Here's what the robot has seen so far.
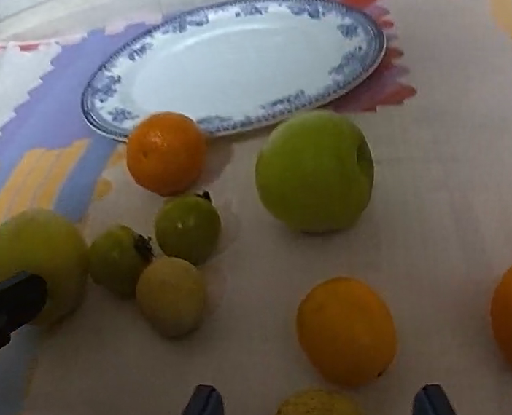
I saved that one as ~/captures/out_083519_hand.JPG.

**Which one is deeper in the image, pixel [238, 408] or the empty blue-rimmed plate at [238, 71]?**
empty blue-rimmed plate at [238, 71]

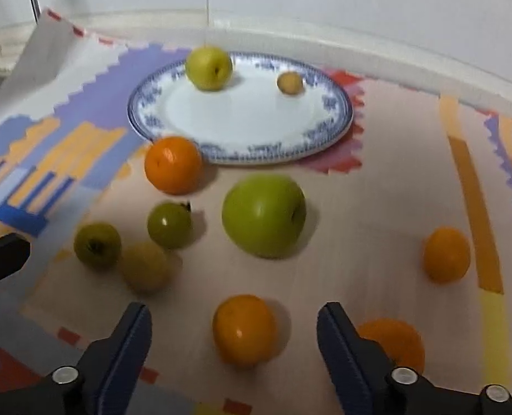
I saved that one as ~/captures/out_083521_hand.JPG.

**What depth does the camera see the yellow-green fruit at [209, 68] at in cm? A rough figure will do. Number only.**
32

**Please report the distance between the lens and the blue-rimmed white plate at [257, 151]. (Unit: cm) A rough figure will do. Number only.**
26

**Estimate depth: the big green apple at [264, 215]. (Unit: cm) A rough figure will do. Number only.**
18

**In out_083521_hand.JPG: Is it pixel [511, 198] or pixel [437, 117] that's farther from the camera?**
pixel [437, 117]

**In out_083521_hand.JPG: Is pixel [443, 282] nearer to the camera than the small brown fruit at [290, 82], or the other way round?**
pixel [443, 282]

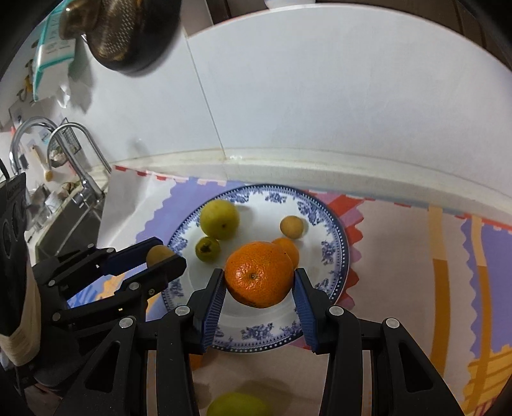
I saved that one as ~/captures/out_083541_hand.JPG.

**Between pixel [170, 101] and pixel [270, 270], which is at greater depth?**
pixel [170, 101]

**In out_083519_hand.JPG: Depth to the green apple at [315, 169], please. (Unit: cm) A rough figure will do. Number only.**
16

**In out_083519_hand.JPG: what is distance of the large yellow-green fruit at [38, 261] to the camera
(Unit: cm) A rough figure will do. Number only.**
16

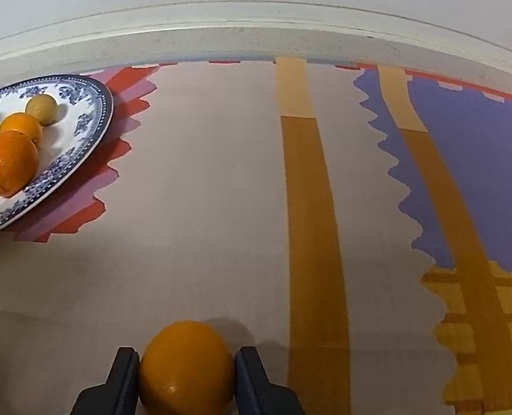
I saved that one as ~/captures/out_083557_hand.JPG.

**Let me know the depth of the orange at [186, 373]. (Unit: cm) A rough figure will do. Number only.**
10

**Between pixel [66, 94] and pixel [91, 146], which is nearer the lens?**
pixel [91, 146]

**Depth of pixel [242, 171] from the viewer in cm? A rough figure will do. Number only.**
20

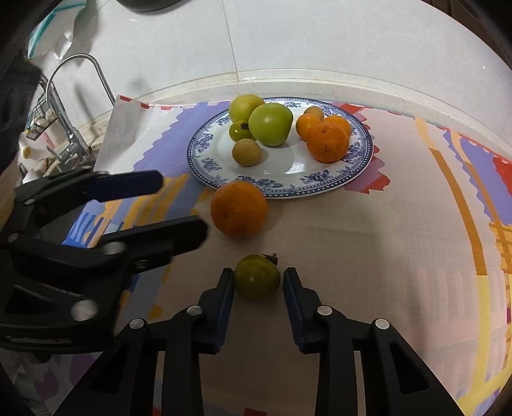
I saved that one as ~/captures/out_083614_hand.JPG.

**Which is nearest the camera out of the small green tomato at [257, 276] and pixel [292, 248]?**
small green tomato at [257, 276]

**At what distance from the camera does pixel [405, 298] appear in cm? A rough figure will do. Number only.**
10

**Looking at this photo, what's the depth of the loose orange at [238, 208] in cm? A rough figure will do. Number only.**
13

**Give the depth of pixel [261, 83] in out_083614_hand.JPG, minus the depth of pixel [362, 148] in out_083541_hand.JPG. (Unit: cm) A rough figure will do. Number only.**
6

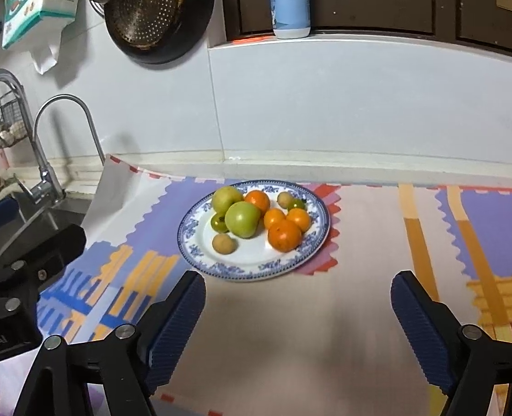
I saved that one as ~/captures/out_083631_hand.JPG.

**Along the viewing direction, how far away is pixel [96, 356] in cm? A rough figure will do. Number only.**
7

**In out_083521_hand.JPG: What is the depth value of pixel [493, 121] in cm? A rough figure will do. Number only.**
35

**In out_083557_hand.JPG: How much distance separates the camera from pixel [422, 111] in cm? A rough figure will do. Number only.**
26

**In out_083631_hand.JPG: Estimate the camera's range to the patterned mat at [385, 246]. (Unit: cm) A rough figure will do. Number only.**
34

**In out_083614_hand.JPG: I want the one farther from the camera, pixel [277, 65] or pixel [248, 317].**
pixel [277, 65]

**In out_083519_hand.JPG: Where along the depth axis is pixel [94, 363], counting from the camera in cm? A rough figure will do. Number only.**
17

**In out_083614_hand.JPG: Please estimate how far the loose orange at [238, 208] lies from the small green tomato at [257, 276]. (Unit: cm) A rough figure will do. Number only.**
4

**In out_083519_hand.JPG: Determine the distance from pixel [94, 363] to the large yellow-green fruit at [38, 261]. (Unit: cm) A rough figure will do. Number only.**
5

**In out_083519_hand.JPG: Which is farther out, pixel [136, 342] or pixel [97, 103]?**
pixel [97, 103]

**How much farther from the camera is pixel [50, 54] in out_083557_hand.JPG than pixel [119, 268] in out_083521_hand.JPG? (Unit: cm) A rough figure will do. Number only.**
9

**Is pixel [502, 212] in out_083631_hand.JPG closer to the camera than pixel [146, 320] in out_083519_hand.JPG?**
no

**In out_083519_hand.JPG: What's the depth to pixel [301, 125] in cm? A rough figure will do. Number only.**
17

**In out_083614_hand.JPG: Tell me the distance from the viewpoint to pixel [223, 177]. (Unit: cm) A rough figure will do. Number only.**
18

